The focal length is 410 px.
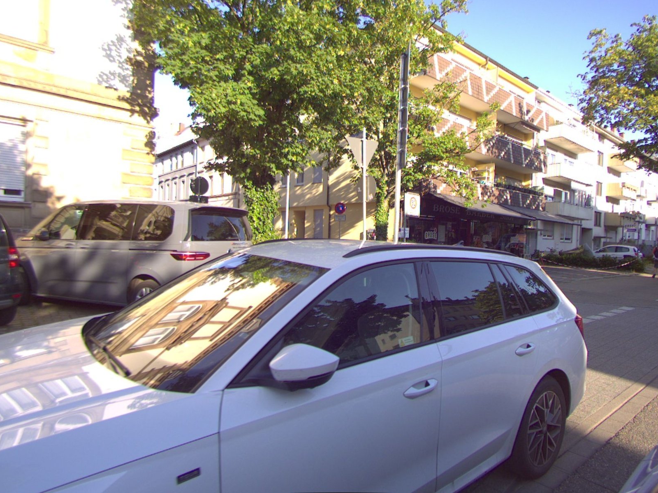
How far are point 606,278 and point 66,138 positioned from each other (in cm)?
1943

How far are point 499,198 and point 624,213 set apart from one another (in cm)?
2332

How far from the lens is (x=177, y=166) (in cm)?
4512

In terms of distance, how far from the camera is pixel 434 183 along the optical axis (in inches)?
756

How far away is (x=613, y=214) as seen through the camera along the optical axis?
126 feet

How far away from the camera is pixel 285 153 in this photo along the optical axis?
10.3 m

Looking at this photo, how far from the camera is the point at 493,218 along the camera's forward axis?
24743 mm

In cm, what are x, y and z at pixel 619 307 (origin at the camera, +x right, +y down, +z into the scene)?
(678, 138, 935)

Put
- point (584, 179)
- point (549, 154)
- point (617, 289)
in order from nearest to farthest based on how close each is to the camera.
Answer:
1. point (617, 289)
2. point (549, 154)
3. point (584, 179)

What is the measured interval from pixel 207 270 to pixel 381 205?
15172 millimetres

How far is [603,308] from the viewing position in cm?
913

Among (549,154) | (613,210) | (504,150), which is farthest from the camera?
(613,210)

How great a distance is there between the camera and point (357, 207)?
22.3m

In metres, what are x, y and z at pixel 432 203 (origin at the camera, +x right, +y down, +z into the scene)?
(5.34, -2.12, 20.80)

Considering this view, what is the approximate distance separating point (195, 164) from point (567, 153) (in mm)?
33634

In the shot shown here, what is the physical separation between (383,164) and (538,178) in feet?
56.1

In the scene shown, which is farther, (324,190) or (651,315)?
(324,190)

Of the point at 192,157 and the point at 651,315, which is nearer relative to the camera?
the point at 651,315

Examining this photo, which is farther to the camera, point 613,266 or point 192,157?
point 192,157

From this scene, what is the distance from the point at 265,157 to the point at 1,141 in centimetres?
609

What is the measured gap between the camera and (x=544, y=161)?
26378mm

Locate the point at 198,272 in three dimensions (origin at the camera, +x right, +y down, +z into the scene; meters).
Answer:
(-0.73, 0.14, 2.31)

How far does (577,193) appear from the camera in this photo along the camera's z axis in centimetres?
3359
